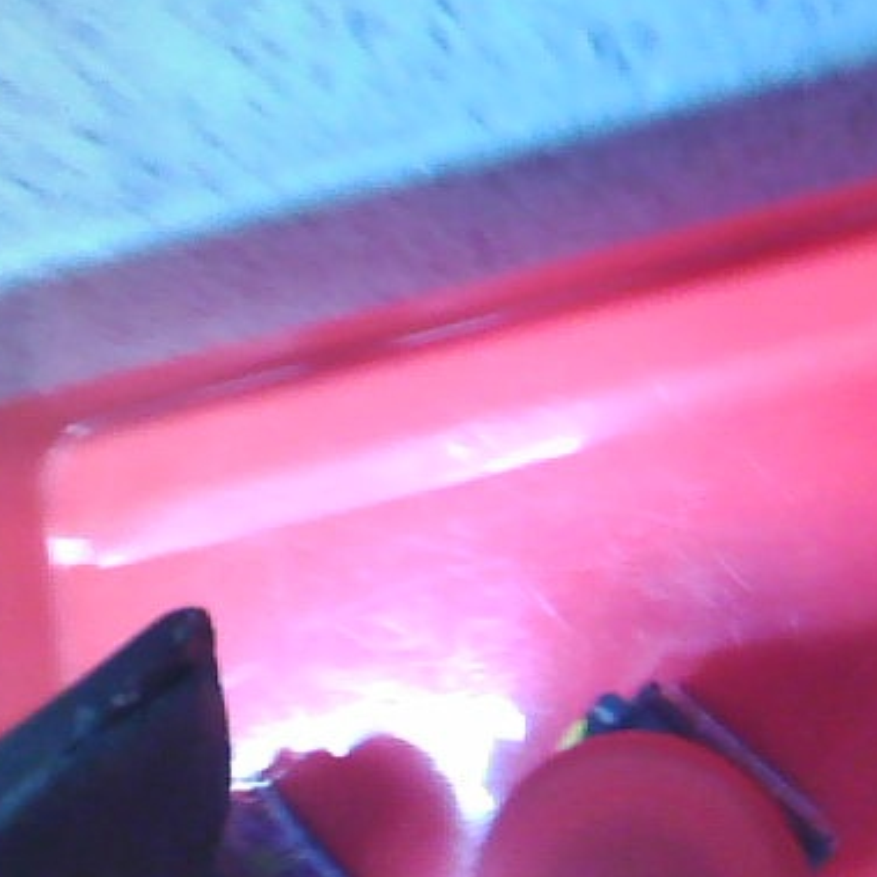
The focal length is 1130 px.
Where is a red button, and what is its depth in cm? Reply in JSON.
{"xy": [642, 850], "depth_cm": 11.0}
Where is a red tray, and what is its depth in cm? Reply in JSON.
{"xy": [780, 445], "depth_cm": 20.1}
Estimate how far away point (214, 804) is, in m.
0.109
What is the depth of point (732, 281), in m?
0.205
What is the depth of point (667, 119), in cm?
12.6
